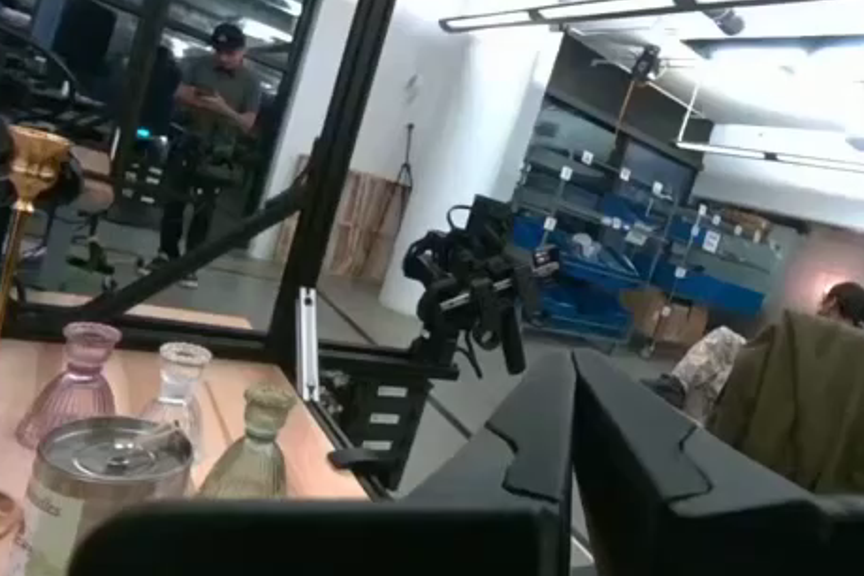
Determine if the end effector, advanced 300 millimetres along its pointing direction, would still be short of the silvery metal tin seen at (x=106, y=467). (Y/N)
N
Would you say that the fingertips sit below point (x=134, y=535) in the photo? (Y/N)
N
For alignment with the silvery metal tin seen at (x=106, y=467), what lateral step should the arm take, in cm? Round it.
left: 23
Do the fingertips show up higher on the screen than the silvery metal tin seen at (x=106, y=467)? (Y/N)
Y
